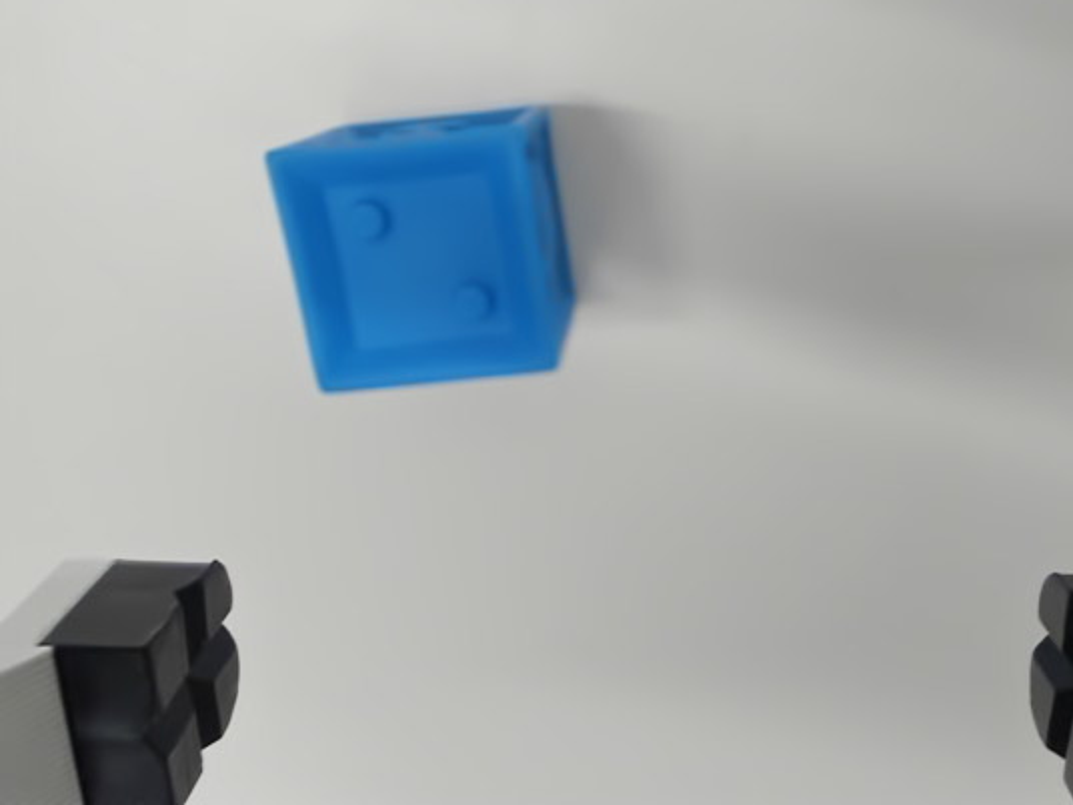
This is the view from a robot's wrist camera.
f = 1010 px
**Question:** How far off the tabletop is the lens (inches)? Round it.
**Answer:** about 10 inches

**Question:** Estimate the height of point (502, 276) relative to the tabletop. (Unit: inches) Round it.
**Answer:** about 2 inches

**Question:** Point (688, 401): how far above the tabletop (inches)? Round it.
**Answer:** about 0 inches

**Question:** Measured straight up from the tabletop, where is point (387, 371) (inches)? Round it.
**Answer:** about 2 inches

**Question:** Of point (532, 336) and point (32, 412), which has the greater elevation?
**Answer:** point (532, 336)

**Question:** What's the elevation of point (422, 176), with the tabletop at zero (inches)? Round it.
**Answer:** about 2 inches

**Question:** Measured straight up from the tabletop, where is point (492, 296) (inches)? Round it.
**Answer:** about 2 inches

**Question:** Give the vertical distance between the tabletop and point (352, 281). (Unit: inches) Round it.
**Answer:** about 2 inches

